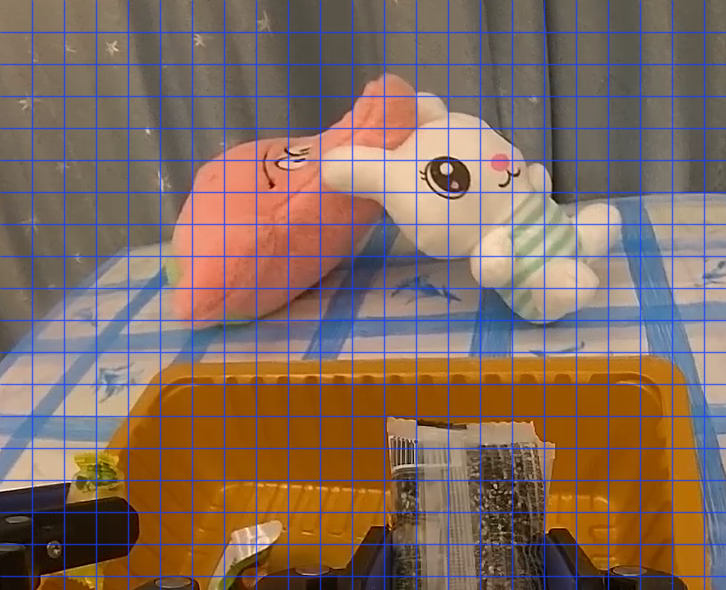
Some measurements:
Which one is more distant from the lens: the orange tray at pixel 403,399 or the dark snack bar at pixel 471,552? The orange tray
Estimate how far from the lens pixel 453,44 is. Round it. 55 centimetres
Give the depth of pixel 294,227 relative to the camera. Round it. 45 centimetres
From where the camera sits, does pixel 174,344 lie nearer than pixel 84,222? Yes
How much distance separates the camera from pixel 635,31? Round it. 52 centimetres
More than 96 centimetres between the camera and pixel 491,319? No
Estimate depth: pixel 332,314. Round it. 50 centimetres
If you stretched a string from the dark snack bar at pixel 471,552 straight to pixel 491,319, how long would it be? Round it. 32 centimetres
